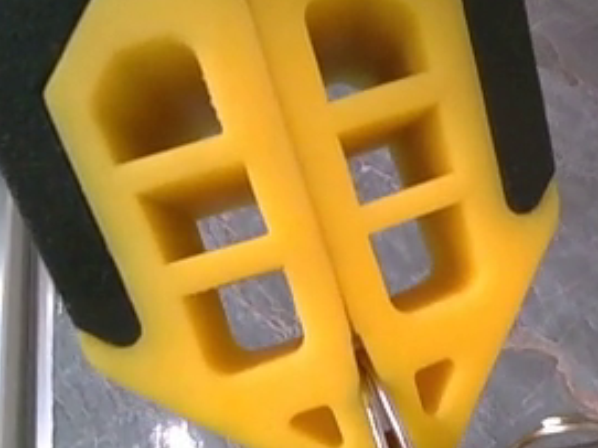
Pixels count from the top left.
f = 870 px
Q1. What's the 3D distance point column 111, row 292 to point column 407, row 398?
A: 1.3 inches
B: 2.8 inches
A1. A

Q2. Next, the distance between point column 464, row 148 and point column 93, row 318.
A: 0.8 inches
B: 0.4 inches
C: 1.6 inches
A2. C

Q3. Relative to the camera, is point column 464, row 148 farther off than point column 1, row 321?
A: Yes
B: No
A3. B

